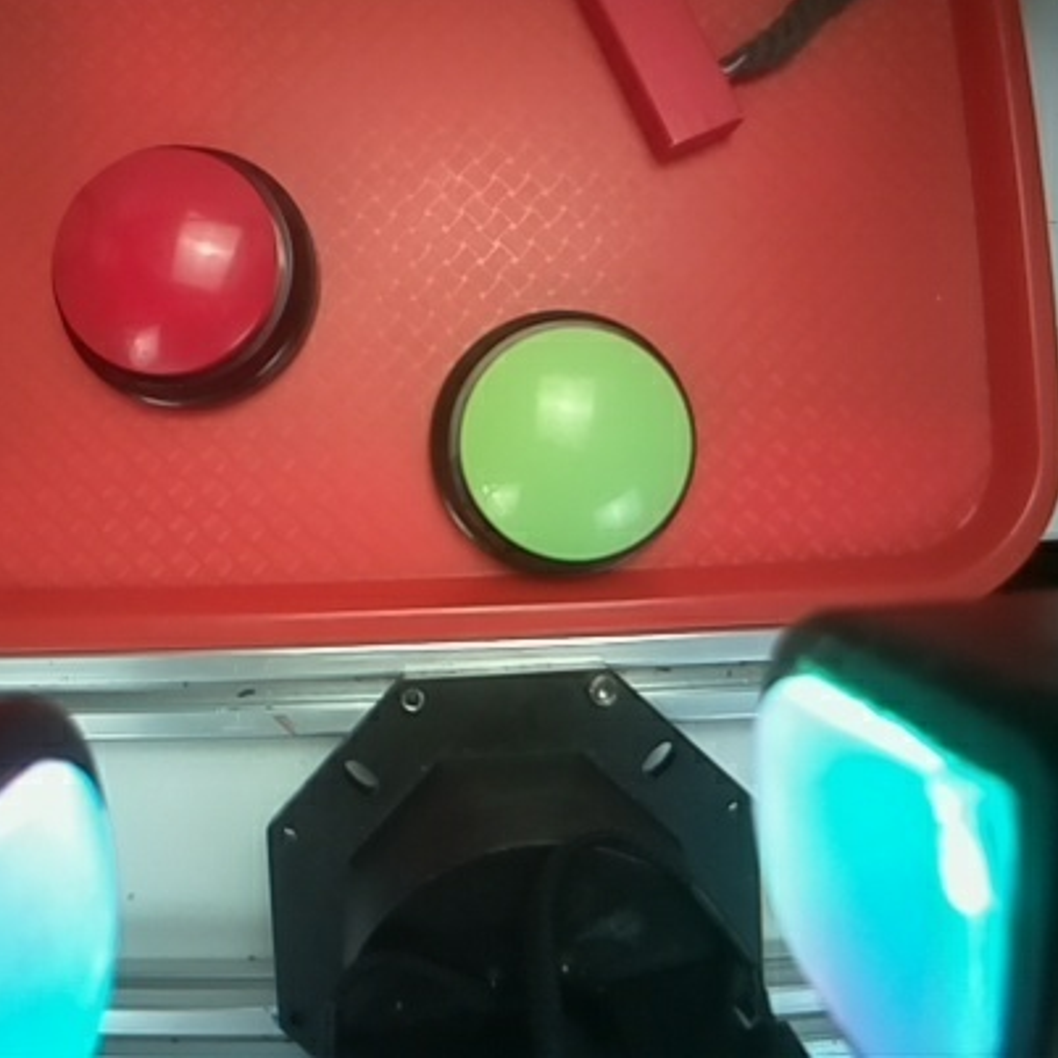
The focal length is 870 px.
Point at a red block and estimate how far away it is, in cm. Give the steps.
Position in the image: (643, 32)
Opposite edges: (601, 45), (688, 2)
Size in the image = sqrt((688 - 601)^2 + (45 - 2)^2) = 97 px
True size: about 3.3 cm
Depth = focal length * true size / size in the image = 870 * 3.3 / 97 = 29.6 cm
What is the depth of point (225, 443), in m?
0.297
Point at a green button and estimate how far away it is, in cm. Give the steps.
Position in the image: (572, 438)
Opposite edges: (432, 443), (696, 443)
Size in the image = 696 - 432 = 264 px
True size: about 8.1 cm
Depth = focal length * true size / size in the image = 870 * 8.1 / 264 = 26.7 cm
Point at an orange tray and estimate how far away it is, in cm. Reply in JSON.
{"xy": [432, 582], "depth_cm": 29.3}
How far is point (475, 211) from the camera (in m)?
0.298
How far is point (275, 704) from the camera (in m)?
0.290
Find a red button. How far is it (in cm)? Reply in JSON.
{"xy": [175, 267], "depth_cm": 26.3}
